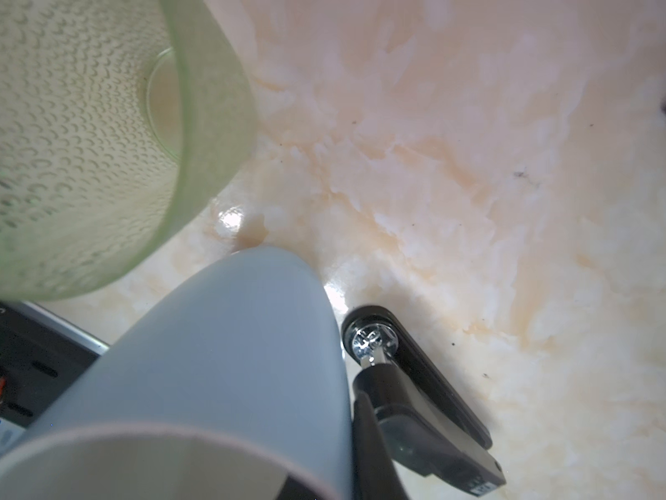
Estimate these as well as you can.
Is the point at (624,434) or is the point at (338,204) the farther one from the camera?
=> The point at (624,434).
Is the point at (641,197) more distant from the camera than 26 centimeters?
=> No.
depth of the point at (132,139)
In centimetres, please. Round it.
=> About 13 centimeters.
